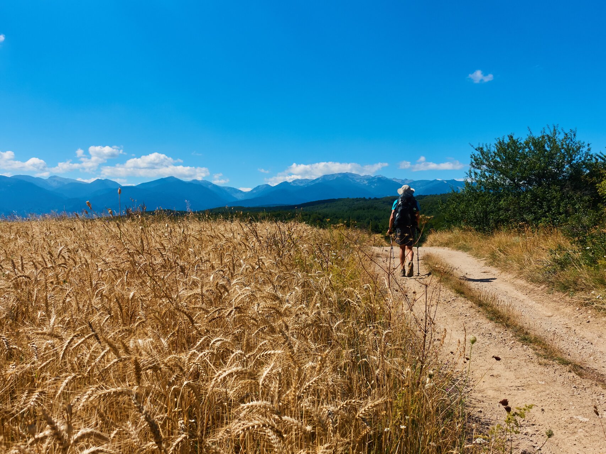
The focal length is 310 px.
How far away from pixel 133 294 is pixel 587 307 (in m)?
7.97

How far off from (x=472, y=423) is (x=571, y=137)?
18.6m

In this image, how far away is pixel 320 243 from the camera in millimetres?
7875

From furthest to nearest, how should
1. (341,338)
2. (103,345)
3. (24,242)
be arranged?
1. (24,242)
2. (341,338)
3. (103,345)

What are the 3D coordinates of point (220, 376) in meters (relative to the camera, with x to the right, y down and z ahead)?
(-0.46, 0.83, 1.71)

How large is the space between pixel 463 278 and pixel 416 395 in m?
7.55

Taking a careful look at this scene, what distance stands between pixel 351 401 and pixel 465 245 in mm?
16064

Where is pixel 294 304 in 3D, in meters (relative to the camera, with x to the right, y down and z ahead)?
(-0.08, 0.77, 3.05)

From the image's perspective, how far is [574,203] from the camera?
46.4 feet

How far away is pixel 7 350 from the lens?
7.45ft

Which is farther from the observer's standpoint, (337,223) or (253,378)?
(337,223)

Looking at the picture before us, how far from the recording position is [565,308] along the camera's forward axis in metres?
6.39

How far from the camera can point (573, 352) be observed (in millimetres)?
4684

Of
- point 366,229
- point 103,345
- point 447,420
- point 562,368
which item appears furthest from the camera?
point 366,229

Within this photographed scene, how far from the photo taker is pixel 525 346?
4.81m

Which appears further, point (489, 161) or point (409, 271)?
point (489, 161)

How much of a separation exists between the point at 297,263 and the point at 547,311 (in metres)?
5.33

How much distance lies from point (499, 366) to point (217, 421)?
13.0ft

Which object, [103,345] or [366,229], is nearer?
[103,345]

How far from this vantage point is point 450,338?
15.8ft

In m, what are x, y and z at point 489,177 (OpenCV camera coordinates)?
(11.39, -3.03, 18.80)

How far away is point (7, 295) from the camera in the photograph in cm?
311

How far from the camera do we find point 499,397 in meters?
3.58
